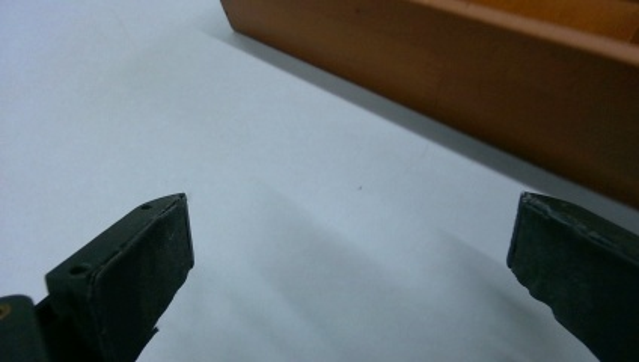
> Compare the depth of the spot at (297, 64) and the box seen at (481, 83). Which is farther?
The spot at (297, 64).
> Compare the depth of the spot at (433, 190) and the spot at (362, 73). Which is farther?
The spot at (362, 73).
> Compare the depth of the spot at (61, 44) and the spot at (547, 284). Which is farther?
The spot at (61, 44).
> Tell me how far into the scene the spot at (574, 279) sits, measured from the camera. Answer in cm.
6.9 centimetres, roughly.
> depth of the spot at (540, 269)
Answer in cm.
Roughly 7.7 centimetres from the viewpoint.
> Estimate the distance that separates the box seen at (481, 83) and the spot at (574, 279). Answer in cm.
Approximately 7.3 centimetres.
